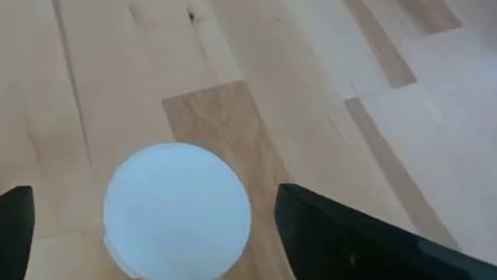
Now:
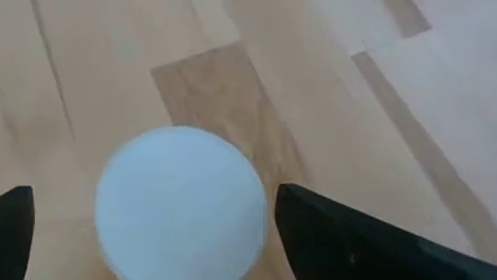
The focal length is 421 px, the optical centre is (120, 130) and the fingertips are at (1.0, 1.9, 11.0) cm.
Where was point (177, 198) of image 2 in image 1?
[176, 202]
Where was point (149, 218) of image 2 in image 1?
[152, 217]
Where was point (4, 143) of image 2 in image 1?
[26, 153]
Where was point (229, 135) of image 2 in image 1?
[227, 158]
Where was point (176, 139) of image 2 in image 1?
[177, 153]
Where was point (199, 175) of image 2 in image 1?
[196, 184]
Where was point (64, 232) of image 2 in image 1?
[77, 237]
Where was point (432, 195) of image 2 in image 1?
[409, 225]
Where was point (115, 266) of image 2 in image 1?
[122, 255]
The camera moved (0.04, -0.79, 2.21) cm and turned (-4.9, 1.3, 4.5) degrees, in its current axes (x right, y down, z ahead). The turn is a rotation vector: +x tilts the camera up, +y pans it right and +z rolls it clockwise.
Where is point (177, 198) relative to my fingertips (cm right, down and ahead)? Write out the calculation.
In image 1: (176, 202)
Lens distortion: small
Without the rotation = (176, 202) rotated by (4.9, -1.3, -4.5) degrees = (170, 161)
Disparity in y = 161 − 198 = -37 px
Pixels from centre = 161 − 130 = 31 px
Depth = (focal length × move down − pixels from centre × move ahead) ÷ disparity = (421 × (-0.79) − 31 × 2.21) ÷ (-37) = (-332.59 − 68.51) ÷ (-37) = -401.1 ÷ (-37) = 10.8 cm
Right of the camera = (x − centre x) × depth ÷ focal length = (177 − 120) × 10.8 ÷ 421 = 1.5 cm
Down from the camera = (y − centre y) × depth ÷ focal length = (198 − 130) × 10.8 ÷ 421 = 1.7 cm
Offset = (right, down, depth) − fingertips = (1.5, 1.7, 10.8) − (1.0, 1.9, 11.0) = (0.5, -0.2, -0.2) cm
Would the fingertips close on that exact spot? yes
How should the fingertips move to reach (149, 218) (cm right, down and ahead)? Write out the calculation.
In image 1: (152, 217)
Lens distortion: small
Without the rotation = (152, 217) rotated by (4.9, -1.3, -4.5) degrees = (147, 178)
Disparity in y = 178 − 218 = -40 px
Pixels from centre = 178 − 130 = 48 px
Depth = (focal length × move down − pixels from centre × move ahead) ÷ disparity = (421 × (-0.79) − 48 × 2.21) ÷ (-40) = (-332.59 − 106.08) ÷ (-40) = -438.67 ÷ (-40) = 11.0 cm
Right of the camera = (x − centre x) × depth ÷ focal length = (149 − 120) × 11.0 ÷ 421 = 0.8 cm
Down from the camera = (y − centre y) × depth ÷ focal length = (218 − 130) × 11.0 ÷ 421 = 2.3 cm
Offset = (right, down, depth) − fingertips = (0.8, 2.3, 11.0) − (1.0, 1.9, 11.0) = (-0.2, 0.4, 0.0) cm
Would the fingertips close on that exact spot? yes
